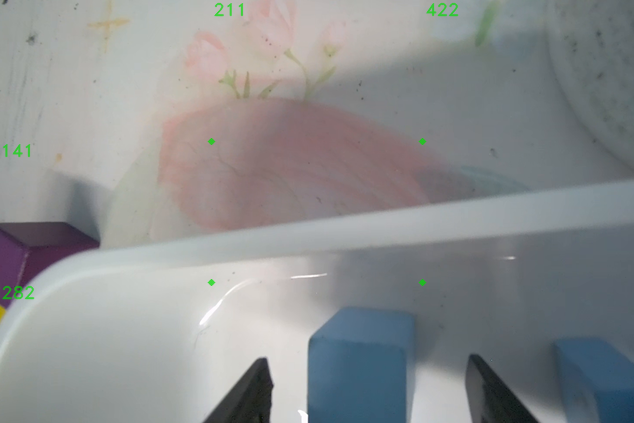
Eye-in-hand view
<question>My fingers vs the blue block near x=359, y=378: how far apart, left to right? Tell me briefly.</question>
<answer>0.1cm to the left, approximately.</answer>
